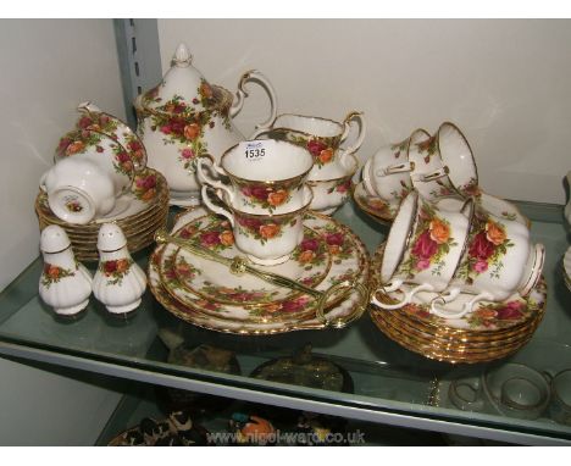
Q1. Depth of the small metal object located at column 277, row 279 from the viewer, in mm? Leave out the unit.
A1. 809

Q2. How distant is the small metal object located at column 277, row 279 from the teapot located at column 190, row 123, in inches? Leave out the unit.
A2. 7.9

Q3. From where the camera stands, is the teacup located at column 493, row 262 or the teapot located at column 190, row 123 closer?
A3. teacup

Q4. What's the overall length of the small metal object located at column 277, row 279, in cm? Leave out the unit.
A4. 21.5

